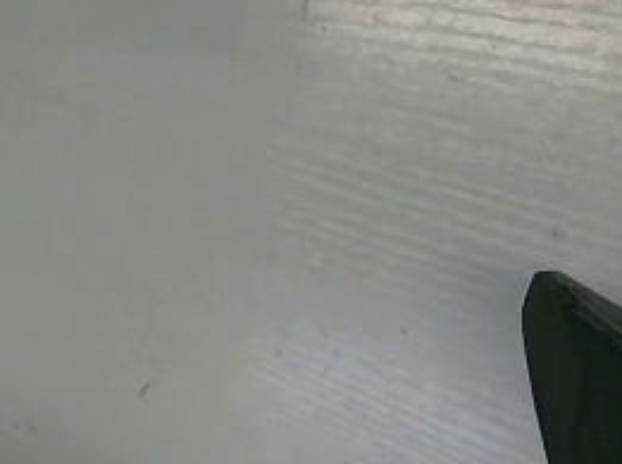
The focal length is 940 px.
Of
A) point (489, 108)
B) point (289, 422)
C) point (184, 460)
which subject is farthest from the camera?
point (184, 460)

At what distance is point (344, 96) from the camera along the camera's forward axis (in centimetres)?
26.5

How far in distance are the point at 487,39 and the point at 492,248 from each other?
0.180ft

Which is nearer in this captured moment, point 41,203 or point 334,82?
point 334,82

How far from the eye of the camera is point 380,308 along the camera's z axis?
0.876 ft

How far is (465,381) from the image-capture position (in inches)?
10.11

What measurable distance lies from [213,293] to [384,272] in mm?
61

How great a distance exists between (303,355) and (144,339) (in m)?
0.061

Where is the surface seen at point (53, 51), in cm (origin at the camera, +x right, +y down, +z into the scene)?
(-8.9, -6.3, 31.9)

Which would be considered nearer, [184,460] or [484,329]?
[484,329]

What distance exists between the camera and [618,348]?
10.9 cm

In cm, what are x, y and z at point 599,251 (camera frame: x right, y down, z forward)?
(7.2, 0.5, 23.5)

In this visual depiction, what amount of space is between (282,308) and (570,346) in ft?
0.532

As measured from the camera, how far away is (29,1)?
12.72 inches

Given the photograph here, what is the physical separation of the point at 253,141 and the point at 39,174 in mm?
92

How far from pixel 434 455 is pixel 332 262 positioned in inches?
2.39

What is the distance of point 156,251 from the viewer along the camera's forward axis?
0.306 metres

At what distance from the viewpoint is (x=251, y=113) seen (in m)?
0.281

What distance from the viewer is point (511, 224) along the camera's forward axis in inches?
9.66

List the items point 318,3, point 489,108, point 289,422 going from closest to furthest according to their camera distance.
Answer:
point 489,108 → point 318,3 → point 289,422

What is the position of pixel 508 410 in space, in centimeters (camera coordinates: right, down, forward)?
(5.2, 4.7, 25.1)

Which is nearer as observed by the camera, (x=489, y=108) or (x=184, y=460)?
(x=489, y=108)

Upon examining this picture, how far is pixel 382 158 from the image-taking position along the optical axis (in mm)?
261
